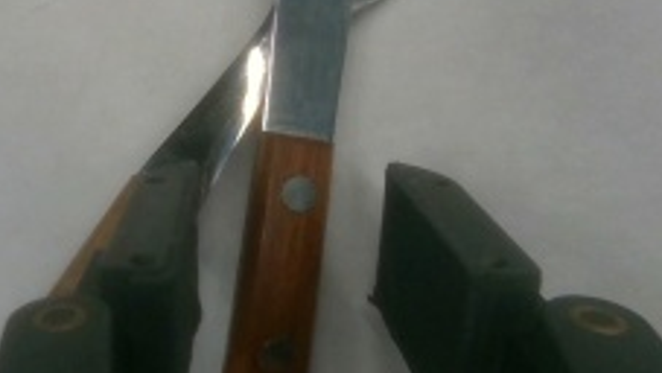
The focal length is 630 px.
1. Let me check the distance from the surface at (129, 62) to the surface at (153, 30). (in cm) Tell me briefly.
Estimated: 0.8 centimetres.
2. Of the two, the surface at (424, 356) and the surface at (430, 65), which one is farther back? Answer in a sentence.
The surface at (430, 65) is farther.
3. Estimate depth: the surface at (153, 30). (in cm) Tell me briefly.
About 11.9 centimetres.
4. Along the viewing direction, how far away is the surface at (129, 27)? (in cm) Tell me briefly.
Depth: 11.8 centimetres.
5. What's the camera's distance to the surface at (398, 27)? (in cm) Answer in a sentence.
It's roughly 12.2 centimetres from the lens.
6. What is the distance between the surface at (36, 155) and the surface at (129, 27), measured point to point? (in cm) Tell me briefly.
roughly 3.1 centimetres
